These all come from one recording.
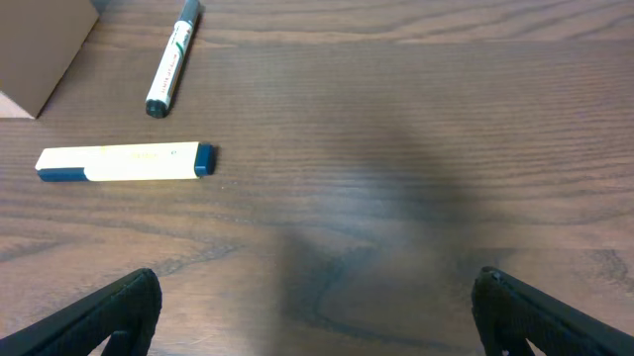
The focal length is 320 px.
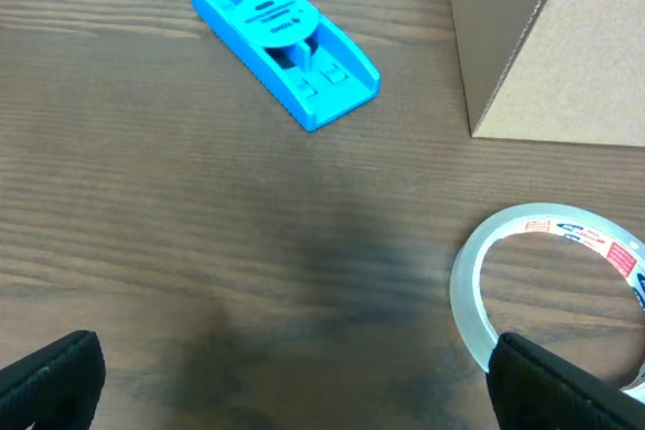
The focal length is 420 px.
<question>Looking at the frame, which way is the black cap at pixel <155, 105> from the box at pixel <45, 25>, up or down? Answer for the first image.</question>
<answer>down</answer>
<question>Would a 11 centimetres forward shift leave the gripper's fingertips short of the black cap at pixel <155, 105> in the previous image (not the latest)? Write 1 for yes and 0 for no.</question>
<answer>1</answer>
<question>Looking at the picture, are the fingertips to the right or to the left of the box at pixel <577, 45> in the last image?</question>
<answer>left</answer>
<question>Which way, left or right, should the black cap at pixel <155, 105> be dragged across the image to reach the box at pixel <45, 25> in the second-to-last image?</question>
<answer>left</answer>
